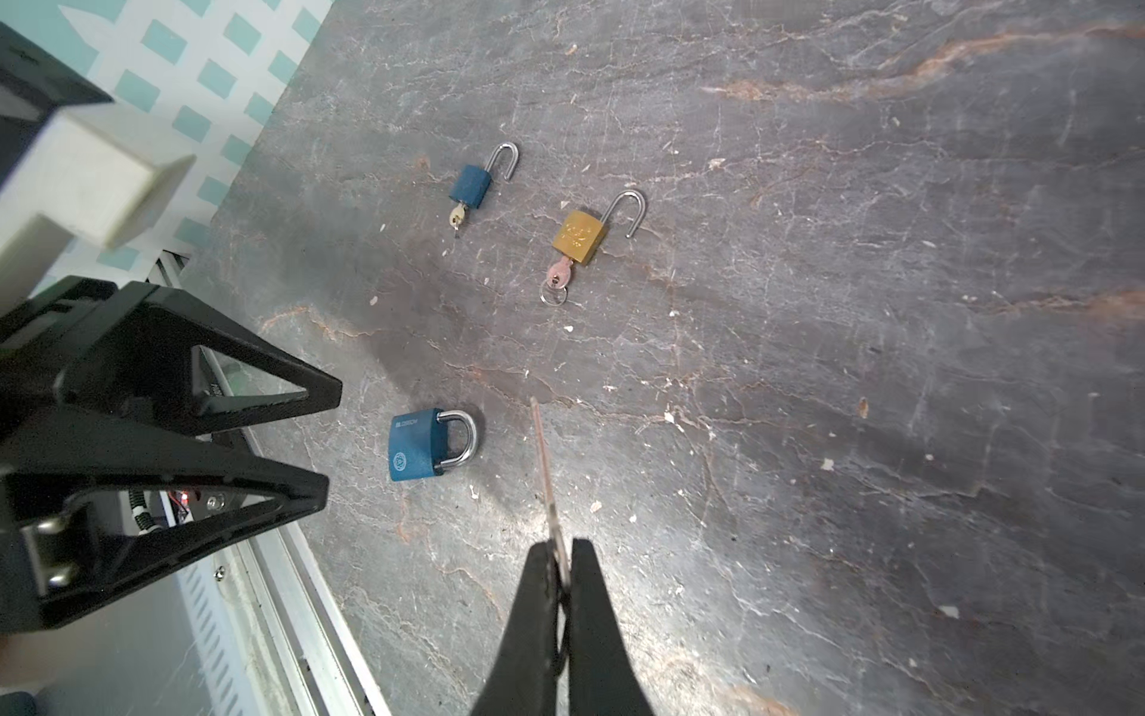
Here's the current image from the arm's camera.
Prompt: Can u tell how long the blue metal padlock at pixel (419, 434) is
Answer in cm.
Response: around 5.5 cm

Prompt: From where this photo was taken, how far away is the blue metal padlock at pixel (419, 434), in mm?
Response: around 238 mm

